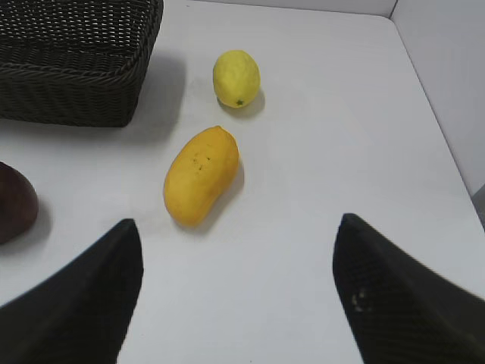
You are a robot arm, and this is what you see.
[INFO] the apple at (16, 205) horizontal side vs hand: left
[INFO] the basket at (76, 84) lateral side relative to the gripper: left
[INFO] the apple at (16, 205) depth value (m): 0.338
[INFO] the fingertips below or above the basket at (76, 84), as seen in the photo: below
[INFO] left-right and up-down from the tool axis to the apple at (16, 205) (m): 0.199 to the left, 0.098 down
